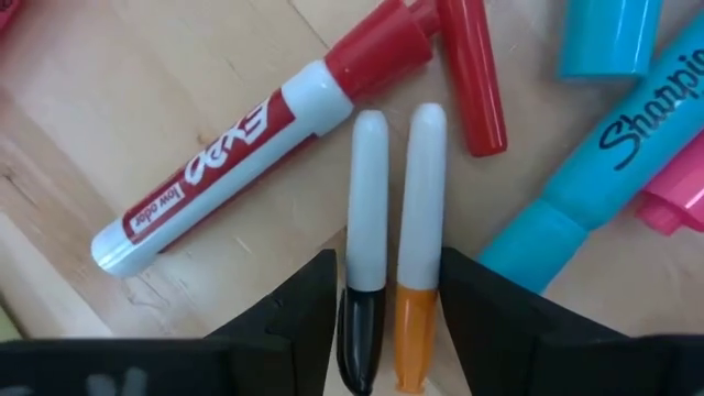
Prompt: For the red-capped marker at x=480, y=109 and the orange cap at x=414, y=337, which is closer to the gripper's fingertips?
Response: the orange cap

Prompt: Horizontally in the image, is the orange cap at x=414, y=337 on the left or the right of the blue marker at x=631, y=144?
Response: left

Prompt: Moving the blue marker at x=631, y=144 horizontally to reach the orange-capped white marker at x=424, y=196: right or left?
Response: left

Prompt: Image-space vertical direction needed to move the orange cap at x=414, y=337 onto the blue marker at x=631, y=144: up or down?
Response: up

